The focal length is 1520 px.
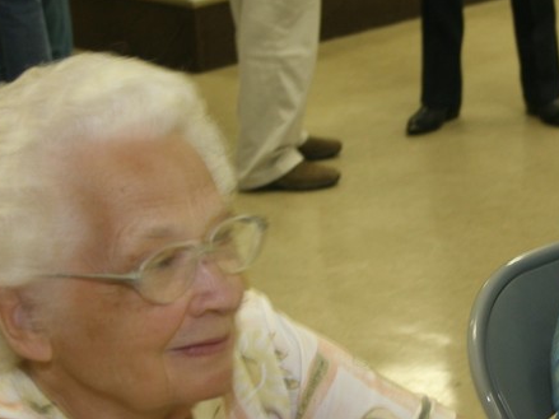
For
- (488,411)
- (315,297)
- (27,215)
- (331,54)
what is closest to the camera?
(27,215)

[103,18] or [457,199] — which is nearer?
[457,199]

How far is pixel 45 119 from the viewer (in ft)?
4.26

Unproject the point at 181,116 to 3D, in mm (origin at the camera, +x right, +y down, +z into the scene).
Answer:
(-87, -83, 1357)

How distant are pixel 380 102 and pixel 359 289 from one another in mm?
1693

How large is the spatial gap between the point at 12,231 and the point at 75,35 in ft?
17.4

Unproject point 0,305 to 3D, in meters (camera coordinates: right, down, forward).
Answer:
(-0.24, 0.08, 1.32)

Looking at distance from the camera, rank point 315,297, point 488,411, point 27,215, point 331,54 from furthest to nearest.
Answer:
point 331,54 > point 315,297 > point 488,411 > point 27,215

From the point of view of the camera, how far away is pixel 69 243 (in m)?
1.29

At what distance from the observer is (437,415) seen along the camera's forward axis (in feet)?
5.14

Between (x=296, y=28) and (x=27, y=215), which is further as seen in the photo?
(x=296, y=28)

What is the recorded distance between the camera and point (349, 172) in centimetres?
464

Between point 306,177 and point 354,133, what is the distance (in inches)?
22.0

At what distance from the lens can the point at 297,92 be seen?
4359mm

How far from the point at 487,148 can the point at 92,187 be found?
3577mm

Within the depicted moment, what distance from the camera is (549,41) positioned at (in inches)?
192

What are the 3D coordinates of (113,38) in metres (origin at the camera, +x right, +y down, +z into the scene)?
(-0.68, -0.71, 6.33)

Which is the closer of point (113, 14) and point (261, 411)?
point (261, 411)

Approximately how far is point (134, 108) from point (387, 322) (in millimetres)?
2317

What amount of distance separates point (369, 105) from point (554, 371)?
351cm

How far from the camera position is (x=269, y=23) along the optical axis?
4.28 metres

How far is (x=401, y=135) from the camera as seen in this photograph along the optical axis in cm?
497

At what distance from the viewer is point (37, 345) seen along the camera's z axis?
1321mm
